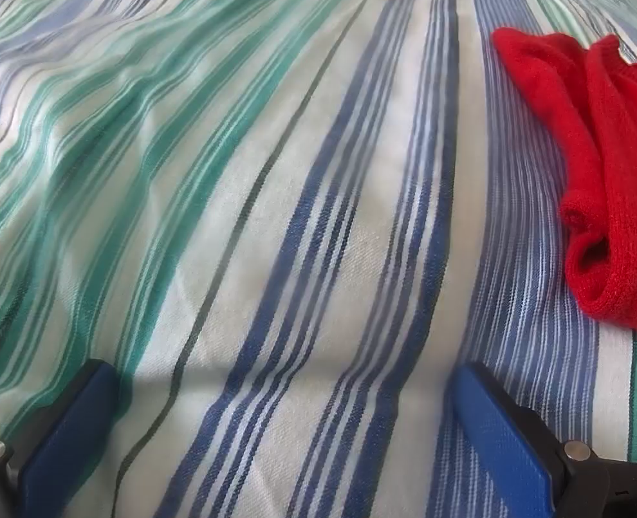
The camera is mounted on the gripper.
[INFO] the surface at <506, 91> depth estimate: 16 cm
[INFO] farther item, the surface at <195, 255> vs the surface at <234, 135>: The surface at <234, 135>
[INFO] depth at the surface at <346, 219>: 11 cm
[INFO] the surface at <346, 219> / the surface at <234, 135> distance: 5 cm
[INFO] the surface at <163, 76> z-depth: 14 cm
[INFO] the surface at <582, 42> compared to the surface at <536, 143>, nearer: The surface at <536, 143>
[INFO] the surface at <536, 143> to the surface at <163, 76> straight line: 15 cm
